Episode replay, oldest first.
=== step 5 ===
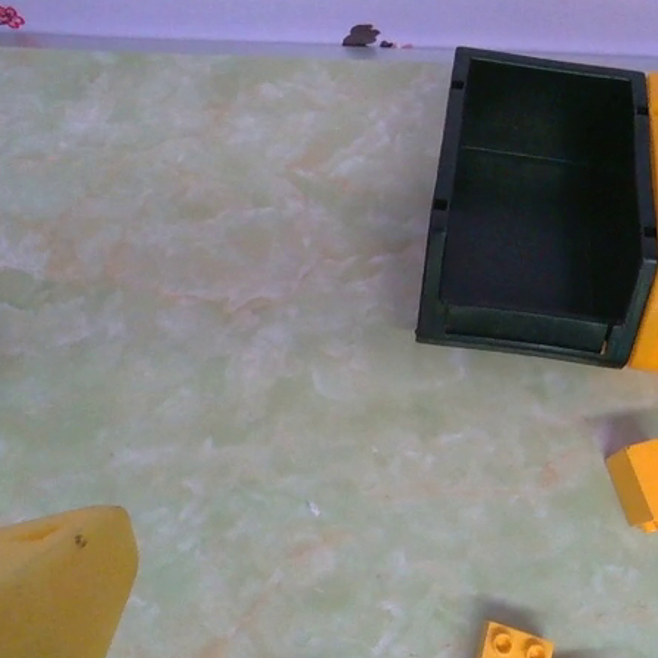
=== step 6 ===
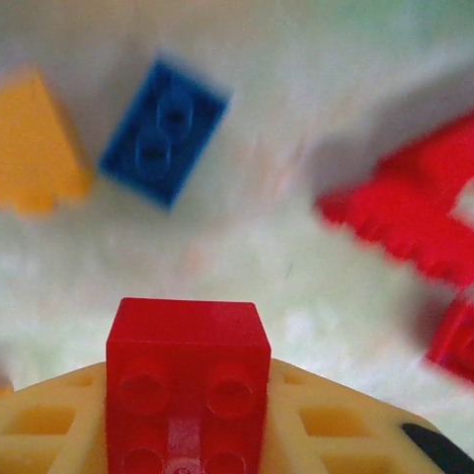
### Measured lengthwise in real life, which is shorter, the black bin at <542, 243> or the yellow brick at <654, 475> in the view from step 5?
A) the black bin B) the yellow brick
B

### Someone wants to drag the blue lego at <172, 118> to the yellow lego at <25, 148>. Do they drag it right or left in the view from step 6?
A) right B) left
B

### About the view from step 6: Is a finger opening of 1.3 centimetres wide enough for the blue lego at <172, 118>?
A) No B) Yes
A

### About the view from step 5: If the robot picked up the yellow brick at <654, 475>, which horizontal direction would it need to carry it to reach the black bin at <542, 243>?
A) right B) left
B

